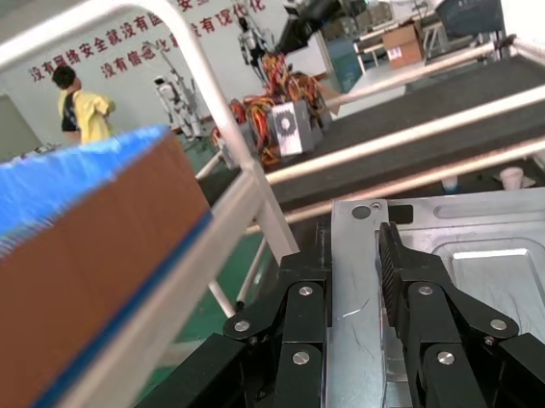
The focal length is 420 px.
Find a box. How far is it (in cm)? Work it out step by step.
Location: (401, 40)
Edges: (386, 51), (419, 42)
Size in the image = sqrt((419 - 386)^2 + (51 - 42)^2) = 34 px
Actual size: about 27.1 cm
Distance from the camera = focal length * actual size / size in the image = 420 * 27.1 / 34 = 334.8 cm
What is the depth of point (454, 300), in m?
0.12
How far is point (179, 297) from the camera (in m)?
0.36
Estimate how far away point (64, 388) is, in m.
0.23
